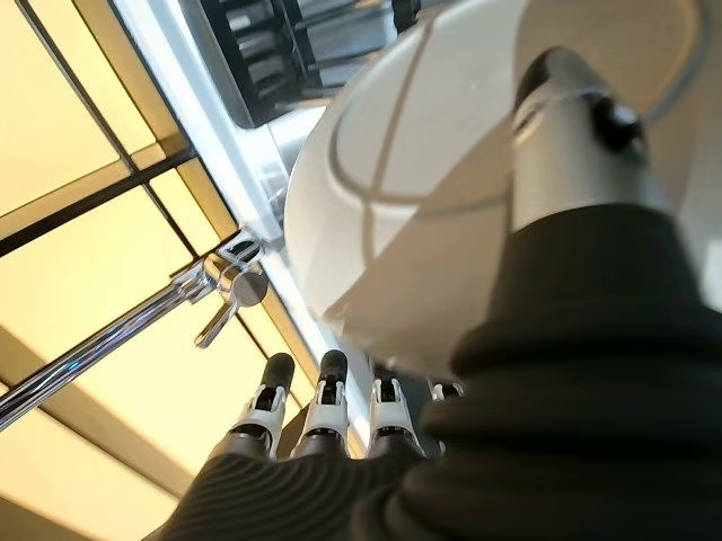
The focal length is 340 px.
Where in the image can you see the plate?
(440, 158)

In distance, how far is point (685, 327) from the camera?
4.2 centimetres

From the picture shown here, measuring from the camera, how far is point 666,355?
0.140 feet

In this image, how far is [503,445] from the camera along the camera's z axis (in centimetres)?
4.7

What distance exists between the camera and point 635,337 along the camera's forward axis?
4.3 cm

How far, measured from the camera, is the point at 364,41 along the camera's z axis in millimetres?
269

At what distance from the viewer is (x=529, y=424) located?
0.045m

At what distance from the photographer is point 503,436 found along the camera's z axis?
0.047 m
